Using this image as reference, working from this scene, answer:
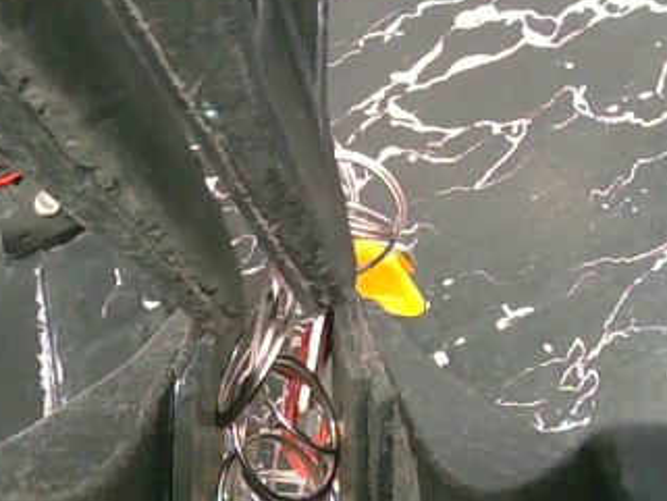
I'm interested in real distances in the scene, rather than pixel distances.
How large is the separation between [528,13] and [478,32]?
1.00 inches

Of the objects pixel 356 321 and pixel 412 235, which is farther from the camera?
pixel 412 235

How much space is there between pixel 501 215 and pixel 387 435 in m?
0.281

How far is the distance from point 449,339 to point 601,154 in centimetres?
10.4

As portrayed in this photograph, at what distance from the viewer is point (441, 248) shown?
36.1 centimetres

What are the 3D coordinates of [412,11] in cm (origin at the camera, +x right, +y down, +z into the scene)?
(4.1, -12.5, 42.5)

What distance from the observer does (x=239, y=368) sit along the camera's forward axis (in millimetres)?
116

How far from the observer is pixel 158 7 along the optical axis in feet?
0.258

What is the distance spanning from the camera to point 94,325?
40.9 centimetres

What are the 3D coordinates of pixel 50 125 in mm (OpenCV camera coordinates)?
(-31, -14, 88)

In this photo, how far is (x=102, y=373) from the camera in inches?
15.55

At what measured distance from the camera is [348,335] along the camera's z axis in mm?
121

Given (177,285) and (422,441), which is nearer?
(422,441)

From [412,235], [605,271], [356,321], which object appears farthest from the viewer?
[412,235]

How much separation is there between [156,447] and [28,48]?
0.142 feet

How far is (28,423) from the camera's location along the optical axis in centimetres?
39.3

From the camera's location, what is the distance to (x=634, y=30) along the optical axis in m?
0.375

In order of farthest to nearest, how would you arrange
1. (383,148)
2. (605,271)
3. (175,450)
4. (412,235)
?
(383,148)
(412,235)
(605,271)
(175,450)

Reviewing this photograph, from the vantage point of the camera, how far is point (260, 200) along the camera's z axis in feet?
0.327

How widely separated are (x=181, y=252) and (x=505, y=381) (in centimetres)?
24.4

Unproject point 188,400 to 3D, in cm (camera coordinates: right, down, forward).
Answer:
(-1.7, 1.7, 9.6)

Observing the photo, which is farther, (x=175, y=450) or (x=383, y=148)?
(x=383, y=148)
